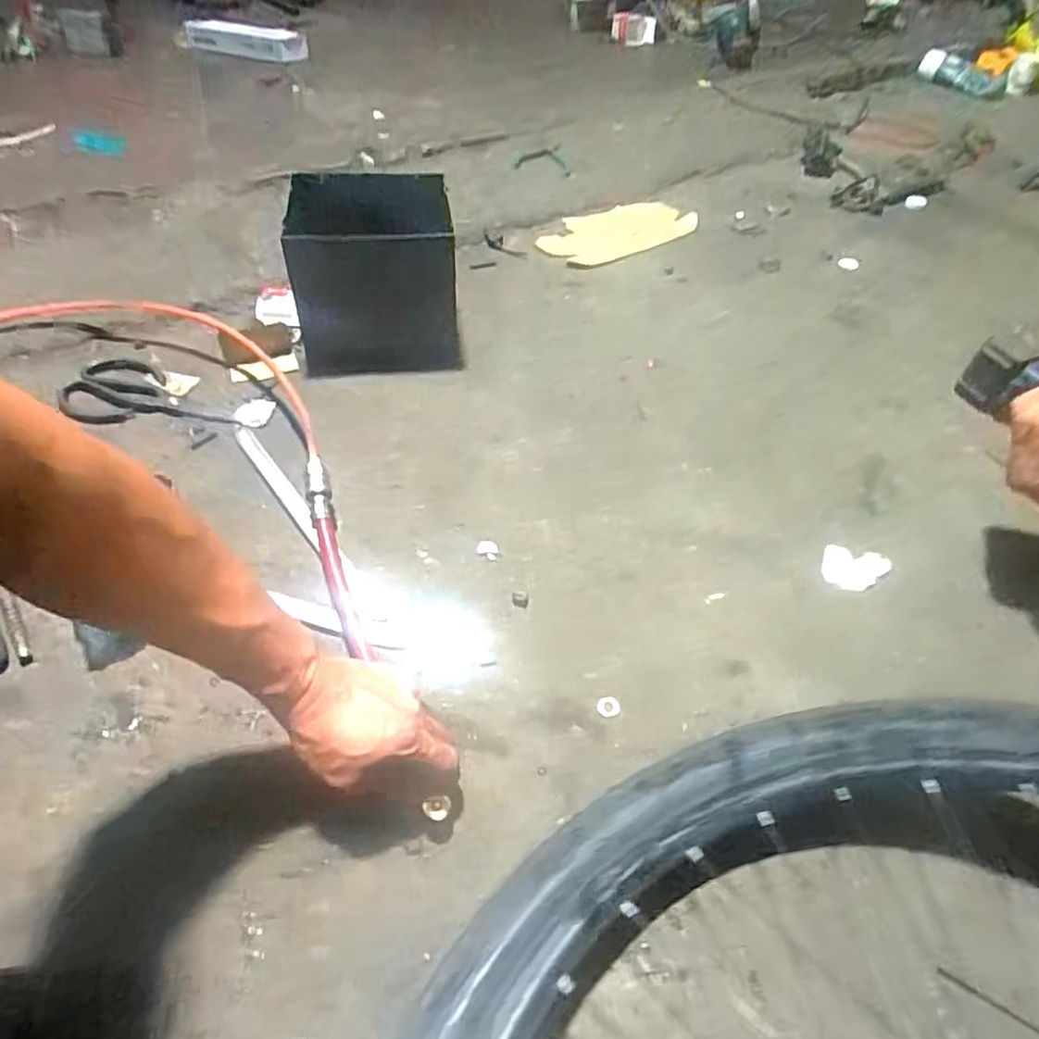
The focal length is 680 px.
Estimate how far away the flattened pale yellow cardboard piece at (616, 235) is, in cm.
104.0
